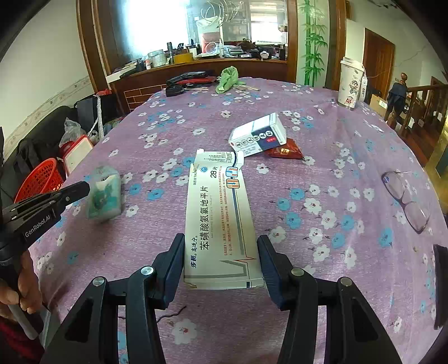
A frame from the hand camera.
Measured across, the long white medicine box comes to 5.0 centimeters.
Comparing the long white medicine box with the smaller carton, the object at greater depth is the smaller carton.
